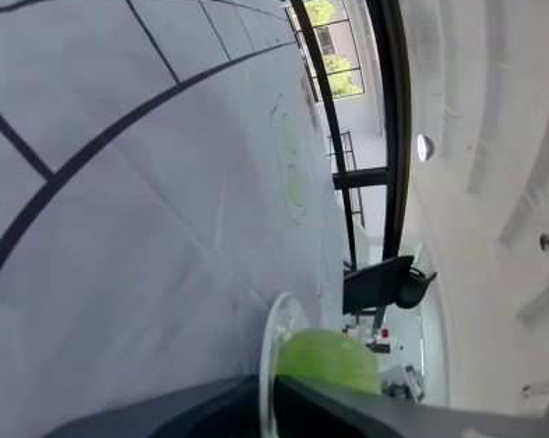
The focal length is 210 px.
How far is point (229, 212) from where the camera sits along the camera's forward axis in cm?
10.4

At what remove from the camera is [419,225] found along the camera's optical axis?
3661mm

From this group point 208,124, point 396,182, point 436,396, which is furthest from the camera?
point 436,396

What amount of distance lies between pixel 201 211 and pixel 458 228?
4.594m

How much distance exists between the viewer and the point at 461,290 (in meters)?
2.552

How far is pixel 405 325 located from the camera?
3.613 m

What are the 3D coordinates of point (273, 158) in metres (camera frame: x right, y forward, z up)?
(-0.001, 0.176, 0.050)

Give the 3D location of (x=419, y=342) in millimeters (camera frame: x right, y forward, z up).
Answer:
(3014, 3308, -2322)

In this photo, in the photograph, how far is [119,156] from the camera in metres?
0.052

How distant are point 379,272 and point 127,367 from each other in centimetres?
92.2

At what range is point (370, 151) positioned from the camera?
17.201 ft

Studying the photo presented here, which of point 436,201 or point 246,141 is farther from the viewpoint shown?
point 436,201

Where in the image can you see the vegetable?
[330,360]

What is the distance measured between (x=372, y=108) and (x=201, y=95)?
21.108 feet

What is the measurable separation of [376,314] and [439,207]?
3.319 m

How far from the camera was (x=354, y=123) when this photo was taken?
5.585 meters

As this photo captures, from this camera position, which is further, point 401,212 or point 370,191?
point 370,191

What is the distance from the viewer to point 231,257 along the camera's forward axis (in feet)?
0.323
